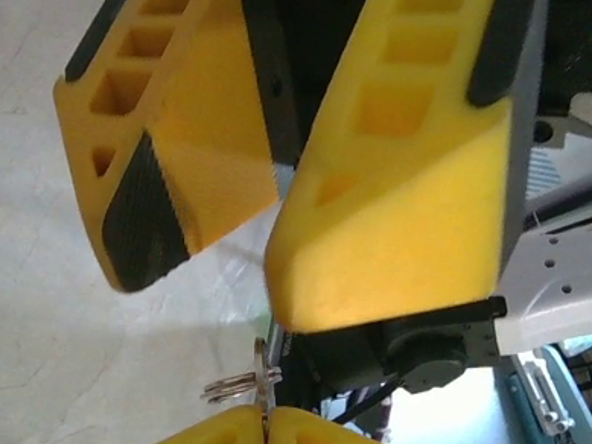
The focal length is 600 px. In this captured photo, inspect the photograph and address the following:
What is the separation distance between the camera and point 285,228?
7.6 centimetres

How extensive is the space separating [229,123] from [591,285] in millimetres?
295

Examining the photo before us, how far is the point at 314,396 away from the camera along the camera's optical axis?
1.397ft

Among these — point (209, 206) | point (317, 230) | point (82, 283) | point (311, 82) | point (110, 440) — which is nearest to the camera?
point (317, 230)

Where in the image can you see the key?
(265, 385)

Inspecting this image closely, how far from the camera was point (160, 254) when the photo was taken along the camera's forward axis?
0.101 m

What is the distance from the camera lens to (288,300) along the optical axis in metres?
0.076

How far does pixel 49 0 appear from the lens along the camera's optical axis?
373mm

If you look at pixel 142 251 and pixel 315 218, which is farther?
pixel 142 251

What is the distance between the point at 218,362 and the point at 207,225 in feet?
0.913

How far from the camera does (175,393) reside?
0.341 meters

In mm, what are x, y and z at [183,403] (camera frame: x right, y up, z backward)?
(-65, -105, -343)

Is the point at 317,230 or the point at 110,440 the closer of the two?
the point at 317,230

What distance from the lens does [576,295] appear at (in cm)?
34.6

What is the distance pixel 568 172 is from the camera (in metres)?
0.673

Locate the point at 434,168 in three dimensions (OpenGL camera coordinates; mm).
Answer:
(17, 7, -75)

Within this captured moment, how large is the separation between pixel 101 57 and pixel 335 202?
58 mm
